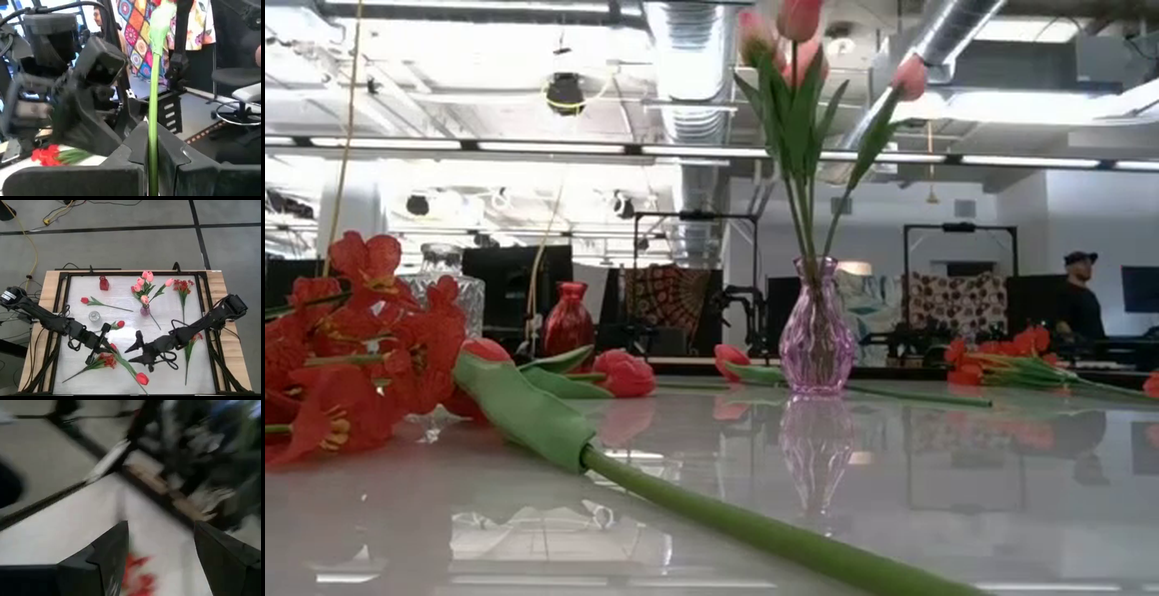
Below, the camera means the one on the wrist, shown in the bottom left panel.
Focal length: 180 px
What is the projected distance from the fingertips to the red spray at [131, 569] along the approach direction?
=> 14.9 centimeters.
Exercise: find the lateral displacement from the fingertips to the red spray at [131, 569].
=> 3.5 centimeters left.
